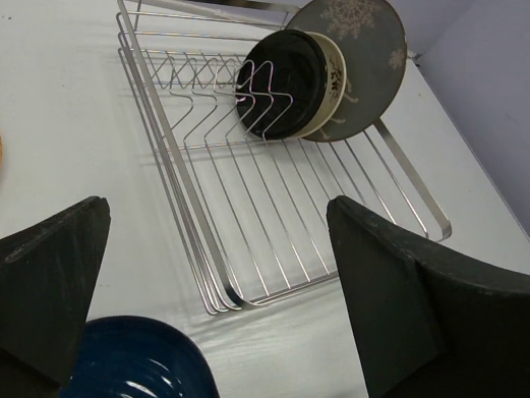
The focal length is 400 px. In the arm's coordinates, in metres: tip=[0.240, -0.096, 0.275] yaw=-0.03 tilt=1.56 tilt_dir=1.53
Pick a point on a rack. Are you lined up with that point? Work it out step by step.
Rack: pixel (247, 196)
Spot straight below the gripper: (112, 351)
Gap right in the picture ≈ 0.137 m
Gap up in the picture ≈ 0.198 m
Picture right, in the arm's axes = (cos(yaw), sin(yaw)) = (cos(-0.03), sin(-0.03)) = (1.000, -0.030)
Picture up, in the arm's axes = (-sin(yaw), cos(yaw)) = (0.030, 1.000)
Move = gap right × picture right + gap up × picture up = 0.137 × (1.000, -0.030) + 0.198 × (0.030, 1.000) = (0.143, 0.194) m
Target = tip + move = (0.240, -0.096) + (0.143, 0.194) = (0.383, 0.098) m
Distance to move = √(0.143² + 0.194²) = 0.241 m
Lined up (within 0.02 m)? 0.241 ≥ 0.02, so no
